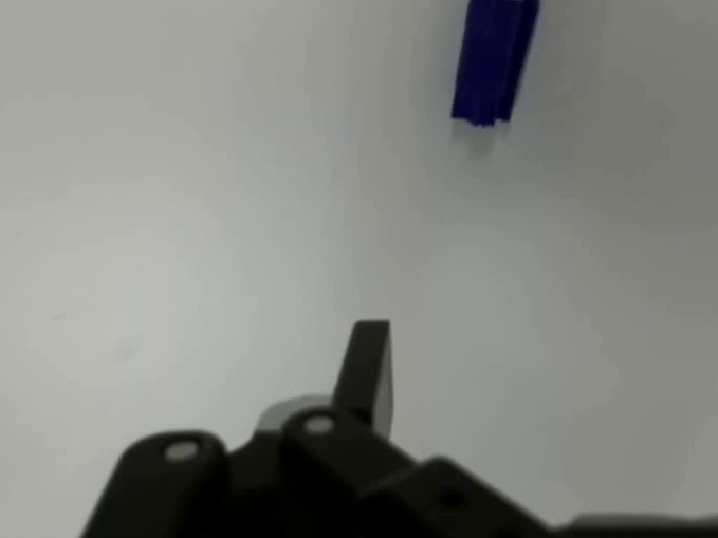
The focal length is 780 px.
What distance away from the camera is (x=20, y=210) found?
0.885 ft

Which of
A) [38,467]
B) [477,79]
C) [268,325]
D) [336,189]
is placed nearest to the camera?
[477,79]

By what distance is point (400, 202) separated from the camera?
10.19 inches

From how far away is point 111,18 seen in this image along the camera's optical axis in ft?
0.776

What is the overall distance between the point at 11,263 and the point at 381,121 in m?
0.136

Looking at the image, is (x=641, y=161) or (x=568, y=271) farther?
(x=568, y=271)

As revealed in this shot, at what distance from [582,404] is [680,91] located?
0.414 ft

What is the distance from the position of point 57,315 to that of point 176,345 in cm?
4.1

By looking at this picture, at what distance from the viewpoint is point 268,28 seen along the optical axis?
234mm

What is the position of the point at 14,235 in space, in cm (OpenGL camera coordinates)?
(-11.3, 1.1, -27.4)

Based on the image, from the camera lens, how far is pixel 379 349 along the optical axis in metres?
0.144

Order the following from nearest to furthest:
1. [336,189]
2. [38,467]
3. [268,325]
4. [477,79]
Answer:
[477,79], [336,189], [268,325], [38,467]

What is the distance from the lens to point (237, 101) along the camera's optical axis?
0.246m

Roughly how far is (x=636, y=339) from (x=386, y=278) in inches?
3.79

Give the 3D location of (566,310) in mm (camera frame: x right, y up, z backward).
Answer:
(75, -15, -275)

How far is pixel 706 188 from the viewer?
24.9cm

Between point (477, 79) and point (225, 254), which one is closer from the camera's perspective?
point (477, 79)

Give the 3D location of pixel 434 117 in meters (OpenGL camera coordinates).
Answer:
(0.024, 0.048, -0.244)

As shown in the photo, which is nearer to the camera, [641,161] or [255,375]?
[641,161]

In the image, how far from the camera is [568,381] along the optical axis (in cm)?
29.1

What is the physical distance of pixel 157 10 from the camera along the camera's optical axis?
0.234 m

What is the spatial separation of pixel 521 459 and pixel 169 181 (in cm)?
17.3

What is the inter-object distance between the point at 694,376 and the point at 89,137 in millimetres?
230
